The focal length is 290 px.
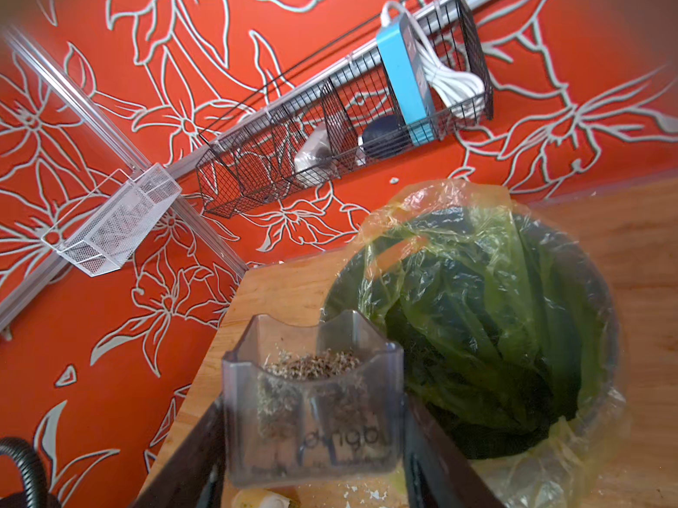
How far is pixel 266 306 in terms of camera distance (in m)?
0.845

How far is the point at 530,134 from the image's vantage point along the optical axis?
1.870 feet

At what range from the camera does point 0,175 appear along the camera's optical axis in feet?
1.721

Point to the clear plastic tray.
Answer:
(311, 401)

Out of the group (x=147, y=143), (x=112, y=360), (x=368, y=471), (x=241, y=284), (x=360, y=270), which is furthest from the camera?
(x=241, y=284)

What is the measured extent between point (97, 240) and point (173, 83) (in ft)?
1.139

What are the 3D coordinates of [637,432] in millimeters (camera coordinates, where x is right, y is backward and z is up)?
(338, -362, -190)

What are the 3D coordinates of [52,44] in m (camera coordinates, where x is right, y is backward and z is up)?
(-0.613, -0.567, 0.418)

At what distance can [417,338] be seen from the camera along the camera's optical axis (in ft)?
1.318

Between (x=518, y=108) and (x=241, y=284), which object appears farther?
(x=241, y=284)

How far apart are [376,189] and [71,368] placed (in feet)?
2.542

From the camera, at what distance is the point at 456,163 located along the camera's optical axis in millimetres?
639

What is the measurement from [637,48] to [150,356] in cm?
110.5

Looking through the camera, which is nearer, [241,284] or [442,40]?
[442,40]

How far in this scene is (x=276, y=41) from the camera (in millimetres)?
502

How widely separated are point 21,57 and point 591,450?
41.20 inches

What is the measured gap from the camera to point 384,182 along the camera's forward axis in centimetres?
70.1

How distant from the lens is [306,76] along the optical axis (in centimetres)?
53.6
